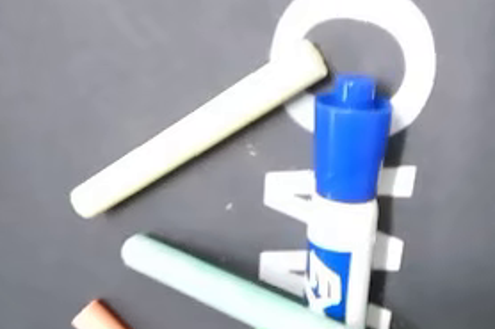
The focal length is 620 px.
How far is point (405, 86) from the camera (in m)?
0.146
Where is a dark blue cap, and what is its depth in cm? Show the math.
Pixel: (351, 116)
Edge pixels: (349, 202), (354, 76)
Apparent span = sqrt((354 - 349)^2 + (202 - 76)^2) = 126 px
Real span ≈ 2.9 cm
Depth = focal length * real span / apparent span = 620 * 2.9 / 126 = 14.3 cm
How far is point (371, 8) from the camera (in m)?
0.141
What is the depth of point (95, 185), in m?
0.168
